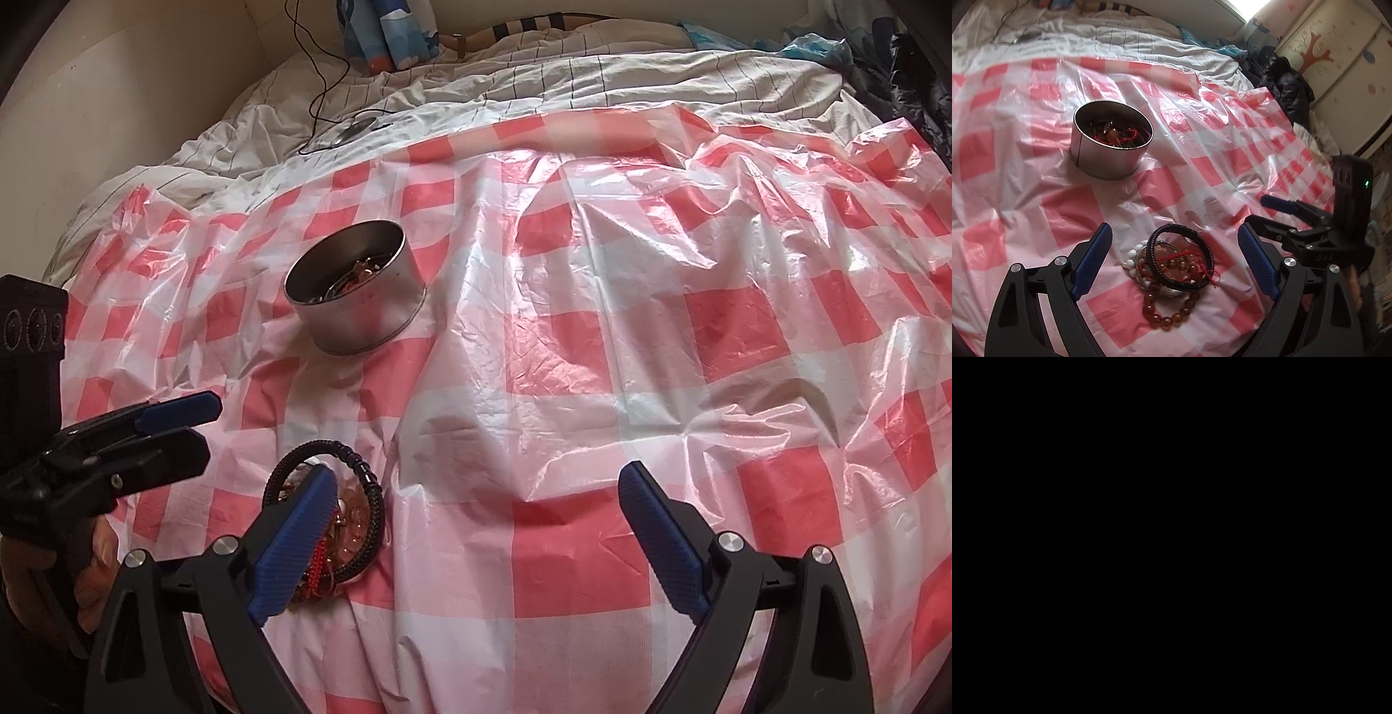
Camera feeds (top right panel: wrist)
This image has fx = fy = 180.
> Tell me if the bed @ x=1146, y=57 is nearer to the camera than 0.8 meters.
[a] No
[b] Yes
b
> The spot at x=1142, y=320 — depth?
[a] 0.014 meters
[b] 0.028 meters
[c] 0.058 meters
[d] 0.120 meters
d
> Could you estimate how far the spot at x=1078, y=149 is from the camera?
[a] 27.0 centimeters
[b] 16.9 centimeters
b
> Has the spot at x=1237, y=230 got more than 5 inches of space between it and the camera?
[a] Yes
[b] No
a
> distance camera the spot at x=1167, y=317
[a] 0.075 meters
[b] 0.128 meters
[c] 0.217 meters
b
